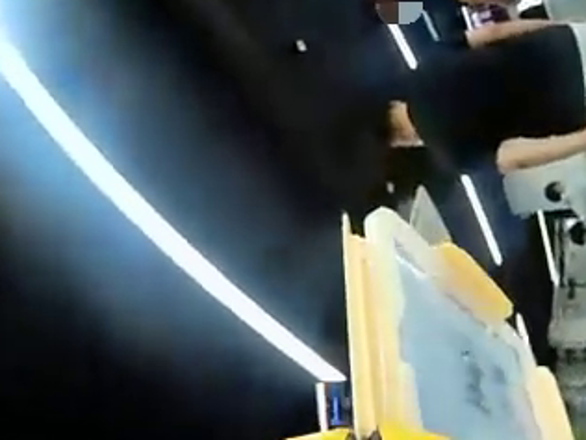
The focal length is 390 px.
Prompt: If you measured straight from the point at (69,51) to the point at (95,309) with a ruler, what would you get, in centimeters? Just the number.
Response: 149

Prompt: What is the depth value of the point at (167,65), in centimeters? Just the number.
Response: 232

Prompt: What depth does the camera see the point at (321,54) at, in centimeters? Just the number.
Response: 309

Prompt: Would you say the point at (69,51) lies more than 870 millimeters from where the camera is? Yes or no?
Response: Yes.

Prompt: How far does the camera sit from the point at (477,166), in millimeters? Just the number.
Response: 1559

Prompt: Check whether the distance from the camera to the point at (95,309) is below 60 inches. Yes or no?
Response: No.

